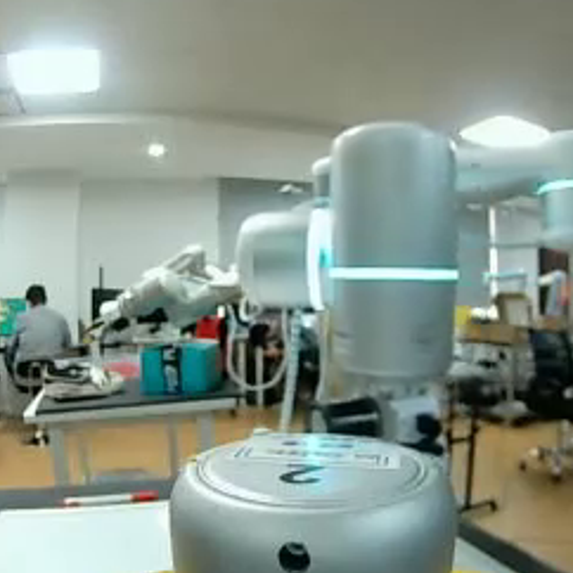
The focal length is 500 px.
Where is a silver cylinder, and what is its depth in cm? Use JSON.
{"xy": [391, 166], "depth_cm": 33.1}
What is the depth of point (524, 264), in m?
5.288
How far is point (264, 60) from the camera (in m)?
2.806
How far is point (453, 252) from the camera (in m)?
0.363
